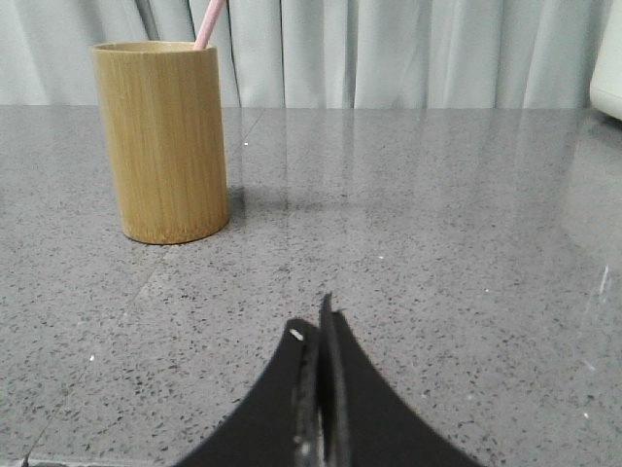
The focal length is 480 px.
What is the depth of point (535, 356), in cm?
23.6
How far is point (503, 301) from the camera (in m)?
0.278
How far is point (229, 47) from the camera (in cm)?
72.9
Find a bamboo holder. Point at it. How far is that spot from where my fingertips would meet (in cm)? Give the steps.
Where the fingertips would meet: at (320, 353), depth ≈ 11.7 cm
Bamboo holder: at (158, 91), depth ≈ 29.9 cm
Forward = object depth - fingertip depth = 29.9 - 11.7 = 18.2 cm
Right of the fingertips ≈ -9.6 cm
Down from the fingertips ≈ -11.3 cm
Distance = √(forward² + right² + down²) = √(18.2² + (-9.6)² + (-11.3)²) = 23.5 cm
